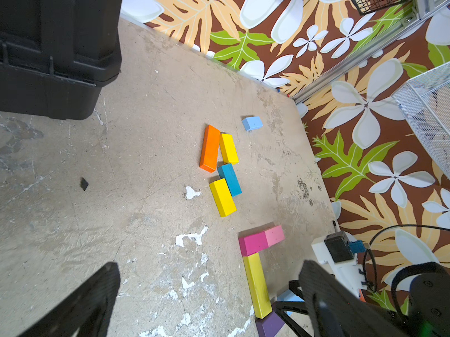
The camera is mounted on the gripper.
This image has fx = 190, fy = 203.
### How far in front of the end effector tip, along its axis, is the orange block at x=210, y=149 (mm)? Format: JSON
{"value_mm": 271}

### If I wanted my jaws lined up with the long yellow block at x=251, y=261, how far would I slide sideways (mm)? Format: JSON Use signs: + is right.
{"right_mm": 67}

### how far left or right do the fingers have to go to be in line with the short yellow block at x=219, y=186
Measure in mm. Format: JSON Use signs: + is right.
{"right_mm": 11}

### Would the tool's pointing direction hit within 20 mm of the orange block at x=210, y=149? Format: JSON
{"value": false}

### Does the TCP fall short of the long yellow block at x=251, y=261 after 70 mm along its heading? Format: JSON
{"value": true}

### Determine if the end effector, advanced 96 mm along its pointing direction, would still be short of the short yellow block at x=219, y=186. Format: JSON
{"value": true}

